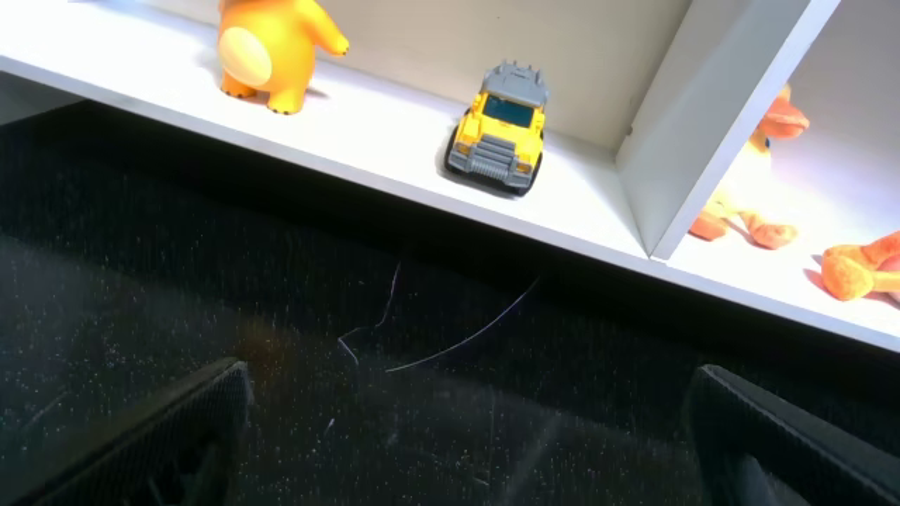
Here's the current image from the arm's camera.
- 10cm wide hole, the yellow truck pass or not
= Yes.
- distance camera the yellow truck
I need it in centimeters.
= 29.2
